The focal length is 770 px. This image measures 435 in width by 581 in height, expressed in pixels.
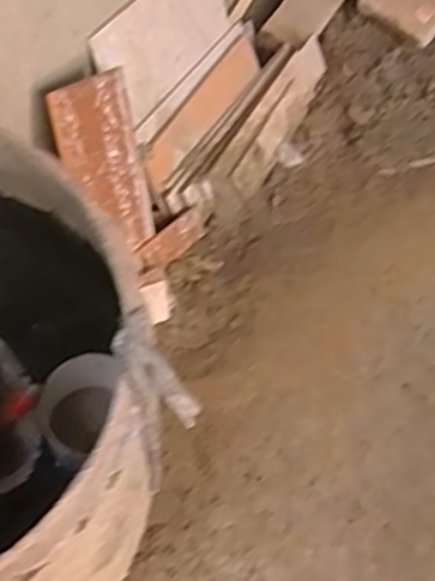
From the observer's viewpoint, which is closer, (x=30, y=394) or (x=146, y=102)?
(x=30, y=394)

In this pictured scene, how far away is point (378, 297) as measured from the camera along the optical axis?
156.1 cm

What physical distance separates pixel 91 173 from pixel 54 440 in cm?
67.0

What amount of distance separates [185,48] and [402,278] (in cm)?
65.3

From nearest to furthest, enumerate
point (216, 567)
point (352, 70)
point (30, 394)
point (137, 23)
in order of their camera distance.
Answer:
point (30, 394), point (216, 567), point (137, 23), point (352, 70)

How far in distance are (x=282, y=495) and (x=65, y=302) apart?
56.1 centimetres

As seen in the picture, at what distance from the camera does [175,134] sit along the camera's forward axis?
159.6cm

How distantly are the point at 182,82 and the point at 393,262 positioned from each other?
575 millimetres

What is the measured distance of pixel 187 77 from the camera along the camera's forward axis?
5.309 ft

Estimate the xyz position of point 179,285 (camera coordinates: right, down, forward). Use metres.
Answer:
(-0.078, -0.010, 1.552)

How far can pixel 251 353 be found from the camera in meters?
1.459

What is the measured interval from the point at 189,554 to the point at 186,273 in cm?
54.9

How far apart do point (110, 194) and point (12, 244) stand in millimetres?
371

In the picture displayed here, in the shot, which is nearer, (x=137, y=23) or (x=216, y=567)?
(x=216, y=567)

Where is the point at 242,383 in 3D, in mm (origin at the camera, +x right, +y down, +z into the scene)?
(45, 171, 1419)

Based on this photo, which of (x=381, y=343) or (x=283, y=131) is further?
(x=283, y=131)

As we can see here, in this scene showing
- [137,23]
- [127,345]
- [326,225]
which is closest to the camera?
[127,345]

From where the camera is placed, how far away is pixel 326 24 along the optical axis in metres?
2.000

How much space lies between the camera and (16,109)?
3.997 feet

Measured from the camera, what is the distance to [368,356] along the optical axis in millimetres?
1524

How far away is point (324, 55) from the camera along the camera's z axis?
1.946 meters

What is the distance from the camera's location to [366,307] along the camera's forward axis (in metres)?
1.547

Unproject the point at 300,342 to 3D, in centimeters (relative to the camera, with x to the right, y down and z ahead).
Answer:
(15.5, 9.7, 147.2)
